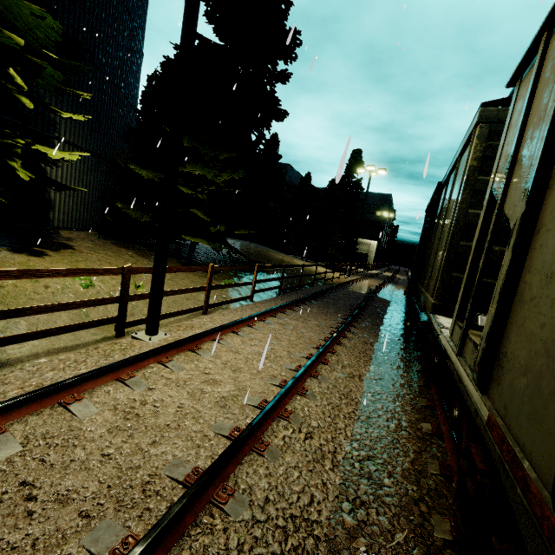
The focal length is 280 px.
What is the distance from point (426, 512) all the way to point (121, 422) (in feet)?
10.4

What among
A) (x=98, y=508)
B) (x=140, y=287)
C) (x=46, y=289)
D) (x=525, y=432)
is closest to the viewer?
(x=525, y=432)

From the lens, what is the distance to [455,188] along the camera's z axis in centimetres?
551

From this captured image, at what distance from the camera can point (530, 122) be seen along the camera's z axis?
2264 millimetres

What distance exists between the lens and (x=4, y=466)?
2.31 m

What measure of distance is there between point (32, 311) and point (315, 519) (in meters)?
4.50

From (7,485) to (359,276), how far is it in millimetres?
30878

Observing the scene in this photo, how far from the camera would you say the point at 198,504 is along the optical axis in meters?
2.20

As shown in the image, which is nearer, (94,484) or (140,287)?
(94,484)

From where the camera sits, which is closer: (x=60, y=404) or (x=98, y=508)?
(x=98, y=508)

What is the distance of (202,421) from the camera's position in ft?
10.7

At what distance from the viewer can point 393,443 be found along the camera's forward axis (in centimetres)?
352

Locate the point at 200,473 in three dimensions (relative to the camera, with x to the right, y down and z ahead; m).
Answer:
(-0.68, 1.75, 2.48)

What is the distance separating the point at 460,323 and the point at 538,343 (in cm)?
178

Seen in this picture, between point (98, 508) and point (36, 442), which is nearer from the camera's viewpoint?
point (98, 508)

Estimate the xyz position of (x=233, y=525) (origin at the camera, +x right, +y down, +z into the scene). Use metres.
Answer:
(-0.34, 1.93, 2.16)

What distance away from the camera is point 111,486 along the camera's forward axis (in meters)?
2.29

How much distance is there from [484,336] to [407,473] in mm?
2060

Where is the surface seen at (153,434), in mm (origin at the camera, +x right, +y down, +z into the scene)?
(-1305, 1662, 2930)

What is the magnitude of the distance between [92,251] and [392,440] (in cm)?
973

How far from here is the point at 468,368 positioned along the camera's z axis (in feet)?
7.63

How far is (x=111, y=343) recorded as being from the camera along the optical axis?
16.3ft

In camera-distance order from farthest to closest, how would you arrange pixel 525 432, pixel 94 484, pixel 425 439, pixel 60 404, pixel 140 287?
pixel 140 287, pixel 425 439, pixel 60 404, pixel 94 484, pixel 525 432
